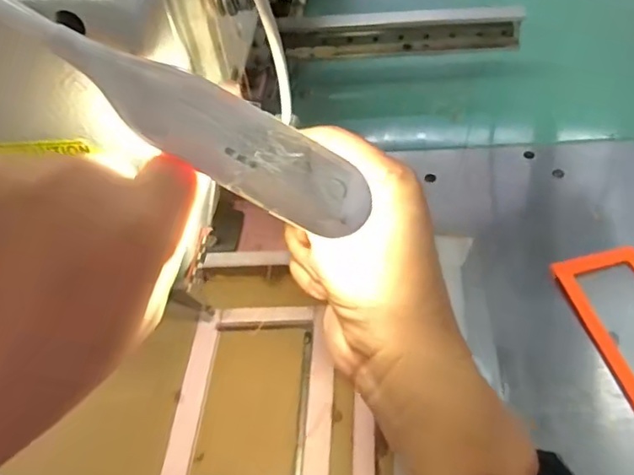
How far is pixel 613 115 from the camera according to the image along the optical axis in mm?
567

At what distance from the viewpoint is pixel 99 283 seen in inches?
7.09

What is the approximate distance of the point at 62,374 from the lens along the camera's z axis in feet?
0.59

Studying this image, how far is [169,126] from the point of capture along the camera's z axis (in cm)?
19.7

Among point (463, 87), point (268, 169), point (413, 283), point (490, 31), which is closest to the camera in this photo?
point (268, 169)

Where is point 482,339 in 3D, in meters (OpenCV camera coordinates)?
(0.106, 0.062, 0.379)

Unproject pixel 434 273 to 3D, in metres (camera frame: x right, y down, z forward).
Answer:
(0.050, 0.014, 0.248)

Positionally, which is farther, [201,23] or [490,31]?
[490,31]

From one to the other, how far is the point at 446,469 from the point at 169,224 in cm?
13.7

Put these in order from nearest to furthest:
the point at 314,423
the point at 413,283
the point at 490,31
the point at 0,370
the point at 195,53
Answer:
the point at 0,370
the point at 413,283
the point at 195,53
the point at 314,423
the point at 490,31

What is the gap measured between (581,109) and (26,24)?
0.54 m

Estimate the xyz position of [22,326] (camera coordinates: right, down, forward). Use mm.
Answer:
(-78, 22, 172)

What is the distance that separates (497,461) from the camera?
228mm

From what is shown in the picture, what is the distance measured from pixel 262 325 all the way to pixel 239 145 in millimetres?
225

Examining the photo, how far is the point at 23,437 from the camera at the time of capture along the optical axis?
184 millimetres

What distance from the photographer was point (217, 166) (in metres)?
0.20

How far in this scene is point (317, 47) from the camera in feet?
1.85

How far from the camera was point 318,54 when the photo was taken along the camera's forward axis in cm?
56.7

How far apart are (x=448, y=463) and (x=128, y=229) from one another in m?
0.14

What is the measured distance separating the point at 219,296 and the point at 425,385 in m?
0.22

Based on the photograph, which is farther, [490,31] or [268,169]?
[490,31]

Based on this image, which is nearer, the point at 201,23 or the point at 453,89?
the point at 201,23

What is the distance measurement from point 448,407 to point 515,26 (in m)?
0.42
